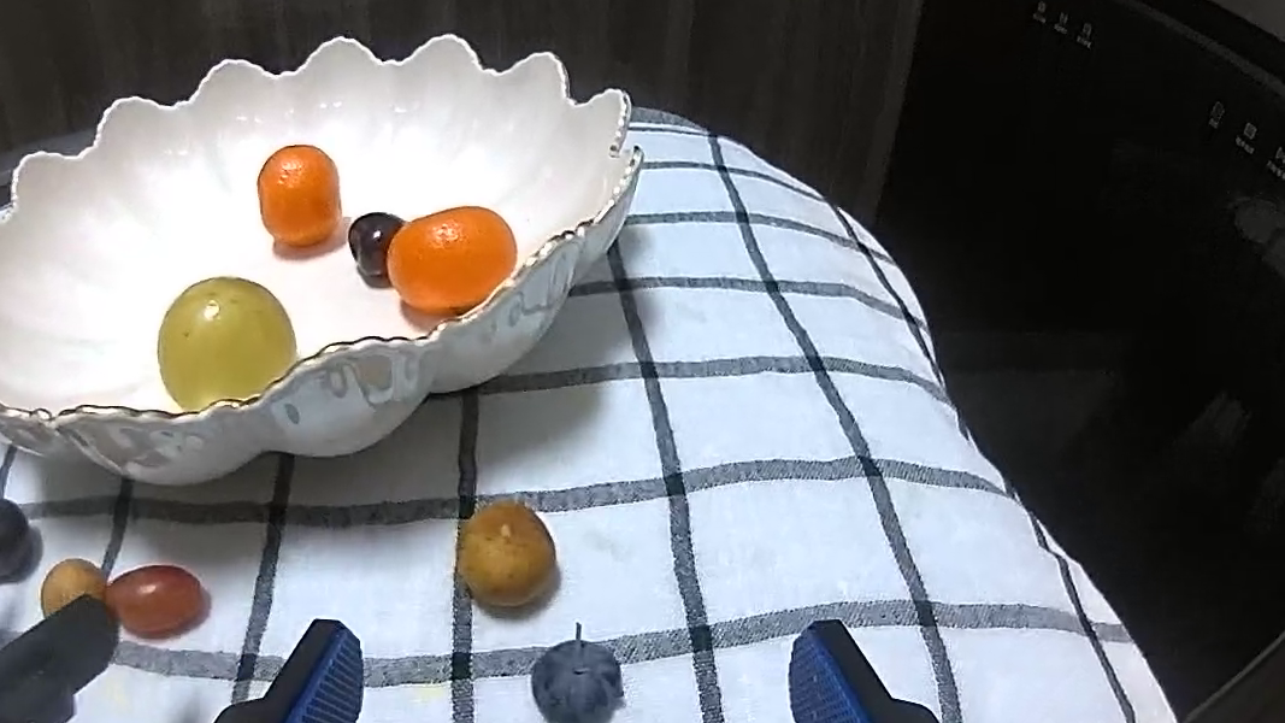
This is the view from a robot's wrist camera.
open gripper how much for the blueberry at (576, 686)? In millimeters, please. approximately 22 mm
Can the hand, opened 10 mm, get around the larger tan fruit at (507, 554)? nope
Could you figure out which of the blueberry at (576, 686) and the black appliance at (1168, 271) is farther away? the black appliance
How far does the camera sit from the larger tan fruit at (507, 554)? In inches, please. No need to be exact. approximately 7 in
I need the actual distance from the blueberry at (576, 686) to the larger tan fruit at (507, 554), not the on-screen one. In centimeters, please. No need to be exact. approximately 4 cm
